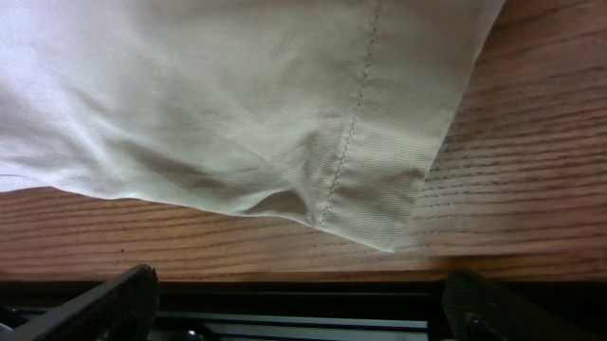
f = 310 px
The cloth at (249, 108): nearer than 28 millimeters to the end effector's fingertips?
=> No.
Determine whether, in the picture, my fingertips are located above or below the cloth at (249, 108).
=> Below.
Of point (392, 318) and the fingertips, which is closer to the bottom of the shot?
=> Point (392, 318).
